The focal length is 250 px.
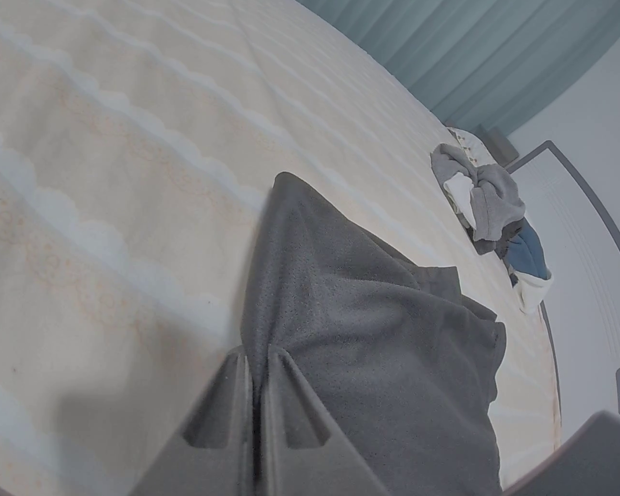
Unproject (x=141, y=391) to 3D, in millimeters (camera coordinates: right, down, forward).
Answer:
(-58, 54, 71)

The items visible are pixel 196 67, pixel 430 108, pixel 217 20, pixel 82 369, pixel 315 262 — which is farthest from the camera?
pixel 430 108

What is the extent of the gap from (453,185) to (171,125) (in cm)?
45.7

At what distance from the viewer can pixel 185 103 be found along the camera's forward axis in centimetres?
14.0

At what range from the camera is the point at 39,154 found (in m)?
0.068

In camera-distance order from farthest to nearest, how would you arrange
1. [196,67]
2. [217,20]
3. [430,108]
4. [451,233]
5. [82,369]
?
[430,108]
[451,233]
[217,20]
[196,67]
[82,369]

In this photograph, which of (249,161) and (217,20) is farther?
(217,20)

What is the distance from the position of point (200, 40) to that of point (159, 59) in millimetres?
79

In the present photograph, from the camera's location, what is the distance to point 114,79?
109 mm

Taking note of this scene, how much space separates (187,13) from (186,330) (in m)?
0.349

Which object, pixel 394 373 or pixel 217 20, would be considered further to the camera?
pixel 217 20

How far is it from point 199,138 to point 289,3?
93.1 cm

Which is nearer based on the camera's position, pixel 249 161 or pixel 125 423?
pixel 125 423

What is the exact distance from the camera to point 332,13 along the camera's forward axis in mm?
1019

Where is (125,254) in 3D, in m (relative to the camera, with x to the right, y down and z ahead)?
(-0.075, 0.004, 0.085)

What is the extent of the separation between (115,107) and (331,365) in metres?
0.188

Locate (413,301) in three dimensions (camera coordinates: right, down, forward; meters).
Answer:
(0.071, 0.036, 0.167)

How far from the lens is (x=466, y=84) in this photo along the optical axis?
4.028 feet

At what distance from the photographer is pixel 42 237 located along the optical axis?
62mm

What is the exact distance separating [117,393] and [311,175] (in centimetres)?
18.2

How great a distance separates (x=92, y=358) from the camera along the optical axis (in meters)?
0.063

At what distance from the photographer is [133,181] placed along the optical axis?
98 millimetres

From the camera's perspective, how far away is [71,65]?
89 mm
